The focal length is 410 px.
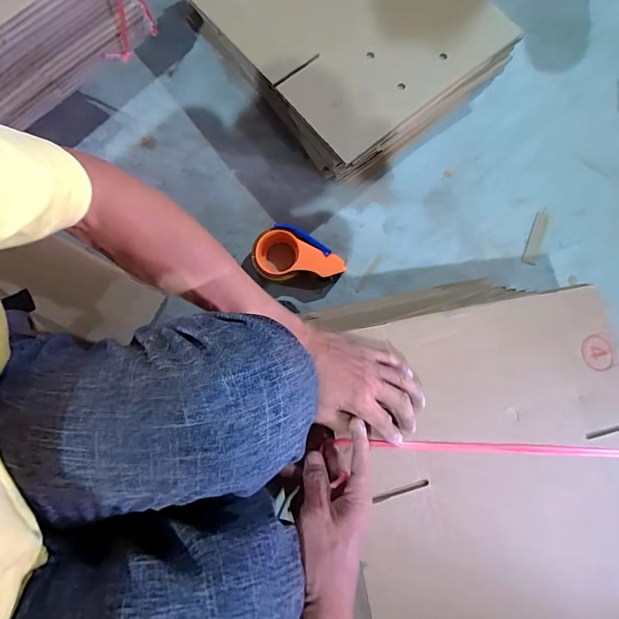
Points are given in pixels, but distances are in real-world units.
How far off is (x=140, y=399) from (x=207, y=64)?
73.5cm

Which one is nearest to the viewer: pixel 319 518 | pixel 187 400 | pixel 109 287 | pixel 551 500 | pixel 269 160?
pixel 187 400

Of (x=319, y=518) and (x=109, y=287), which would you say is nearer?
(x=319, y=518)

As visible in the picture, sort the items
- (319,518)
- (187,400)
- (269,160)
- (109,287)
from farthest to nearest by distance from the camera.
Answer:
(269,160) → (109,287) → (319,518) → (187,400)

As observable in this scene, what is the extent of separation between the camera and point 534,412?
540 mm

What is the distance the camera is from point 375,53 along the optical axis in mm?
630

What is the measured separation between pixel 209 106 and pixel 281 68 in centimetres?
20.2

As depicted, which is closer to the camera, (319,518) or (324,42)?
(319,518)

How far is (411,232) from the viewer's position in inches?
29.61

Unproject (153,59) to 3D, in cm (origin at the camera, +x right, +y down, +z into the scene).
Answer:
(-31.6, -50.7, 75.5)

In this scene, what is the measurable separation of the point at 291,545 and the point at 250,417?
0.570 feet

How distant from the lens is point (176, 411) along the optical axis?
239 millimetres

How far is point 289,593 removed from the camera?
0.331 meters

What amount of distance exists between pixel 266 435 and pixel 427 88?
0.627m

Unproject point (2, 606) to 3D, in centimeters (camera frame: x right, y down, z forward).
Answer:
(-19.4, 18.4, 27.9)

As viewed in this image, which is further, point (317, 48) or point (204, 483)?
point (317, 48)

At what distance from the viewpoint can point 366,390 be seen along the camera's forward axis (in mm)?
446

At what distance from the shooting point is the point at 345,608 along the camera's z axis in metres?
0.353

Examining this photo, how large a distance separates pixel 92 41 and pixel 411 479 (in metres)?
0.721

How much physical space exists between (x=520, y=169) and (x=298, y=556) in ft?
2.429

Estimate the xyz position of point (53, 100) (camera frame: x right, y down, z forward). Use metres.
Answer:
(-0.381, -0.311, 0.558)

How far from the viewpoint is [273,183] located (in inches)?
29.32

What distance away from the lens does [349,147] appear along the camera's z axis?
2.028ft
